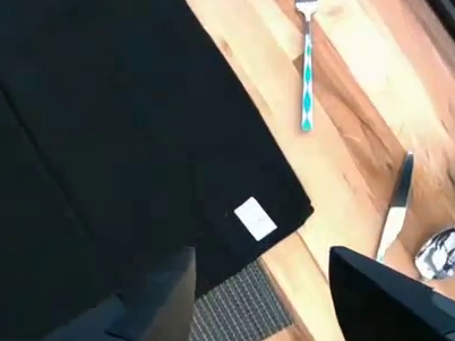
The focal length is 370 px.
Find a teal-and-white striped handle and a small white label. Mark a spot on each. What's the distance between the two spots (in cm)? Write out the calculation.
Teal-and-white striped handle: pixel (307, 78), depth ≈ 38.6 cm
Small white label: pixel (255, 219), depth ≈ 39.1 cm
Gap across the image ≈ 15.7 cm
Depth gap = 39.1 - 38.6 = 0.5 cm
Total distance = √(gap across the image² + depth gap²) = √(15.7² + 0.5²) = 15.7 cm
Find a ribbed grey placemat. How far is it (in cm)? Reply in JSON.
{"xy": [239, 313], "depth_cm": 39.1}
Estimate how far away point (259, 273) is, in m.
0.390
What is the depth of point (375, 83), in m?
0.386
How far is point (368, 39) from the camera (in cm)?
38.8
